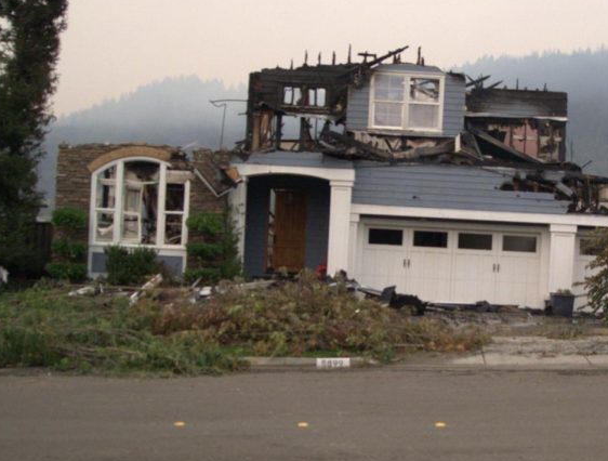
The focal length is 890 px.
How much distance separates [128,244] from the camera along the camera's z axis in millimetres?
19738

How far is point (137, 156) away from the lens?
19.6m

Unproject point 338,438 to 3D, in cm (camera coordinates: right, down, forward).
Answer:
(30, 183, 786)

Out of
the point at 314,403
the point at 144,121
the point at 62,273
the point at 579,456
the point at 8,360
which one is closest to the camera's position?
the point at 579,456

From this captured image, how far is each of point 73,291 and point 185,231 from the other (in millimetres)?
3502

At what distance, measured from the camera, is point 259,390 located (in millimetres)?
10356

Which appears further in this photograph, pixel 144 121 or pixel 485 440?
pixel 144 121

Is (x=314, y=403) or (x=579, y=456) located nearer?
(x=579, y=456)

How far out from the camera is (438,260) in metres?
21.2

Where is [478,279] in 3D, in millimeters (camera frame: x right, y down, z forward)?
(4201, 1187, 21146)

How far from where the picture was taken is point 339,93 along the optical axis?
2216 cm

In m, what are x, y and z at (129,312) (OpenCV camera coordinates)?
(-2.67, 1.25, 13.92)

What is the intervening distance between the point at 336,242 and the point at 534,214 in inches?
182

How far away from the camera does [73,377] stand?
37.2ft

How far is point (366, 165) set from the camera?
20.7 m

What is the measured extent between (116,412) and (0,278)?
10093 millimetres

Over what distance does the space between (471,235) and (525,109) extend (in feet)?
16.3

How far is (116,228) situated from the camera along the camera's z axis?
64.6 feet

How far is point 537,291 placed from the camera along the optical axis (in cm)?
2100

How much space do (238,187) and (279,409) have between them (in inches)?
458

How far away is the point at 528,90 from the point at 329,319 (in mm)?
13678

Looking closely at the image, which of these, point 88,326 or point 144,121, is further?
point 144,121

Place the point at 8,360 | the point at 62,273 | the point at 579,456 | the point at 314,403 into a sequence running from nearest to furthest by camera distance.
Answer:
the point at 579,456
the point at 314,403
the point at 8,360
the point at 62,273
